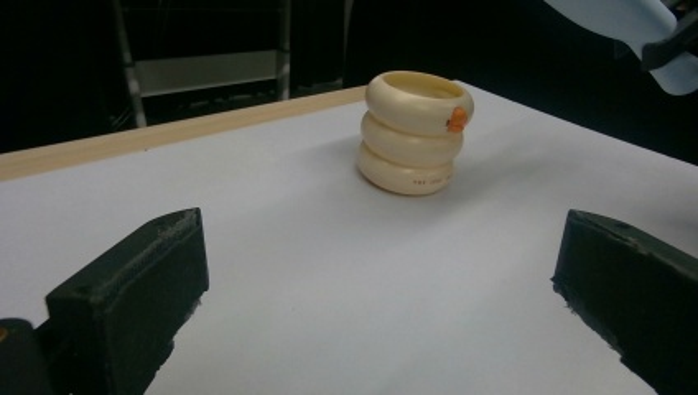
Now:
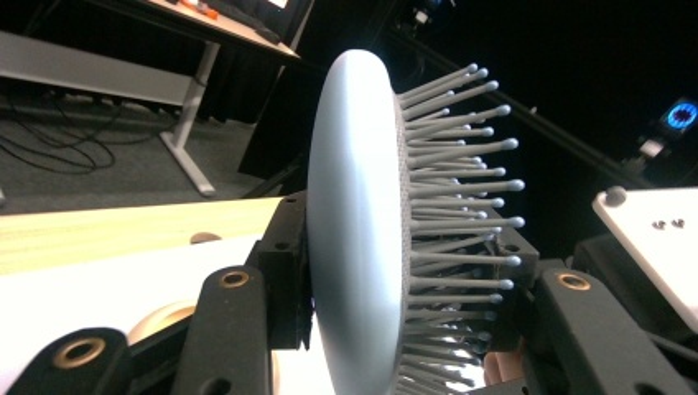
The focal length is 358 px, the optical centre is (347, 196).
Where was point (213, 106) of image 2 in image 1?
[297, 75]
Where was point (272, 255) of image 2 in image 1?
on the gripper
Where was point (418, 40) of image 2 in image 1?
out of view
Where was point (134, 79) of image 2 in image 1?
[234, 66]
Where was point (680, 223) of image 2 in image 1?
out of view
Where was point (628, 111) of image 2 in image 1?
out of view
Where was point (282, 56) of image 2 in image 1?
out of view
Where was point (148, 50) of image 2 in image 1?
[236, 38]
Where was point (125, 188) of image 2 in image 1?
hidden
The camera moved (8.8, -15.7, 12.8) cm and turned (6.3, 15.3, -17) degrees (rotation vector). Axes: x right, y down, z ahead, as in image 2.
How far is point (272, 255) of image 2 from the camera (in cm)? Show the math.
In image 1: it moves with the camera, so can't triangulate
Depth ~ 7.7 cm
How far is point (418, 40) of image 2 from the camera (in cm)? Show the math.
In image 1: out of view, so can't triangulate
Depth ~ 136.9 cm
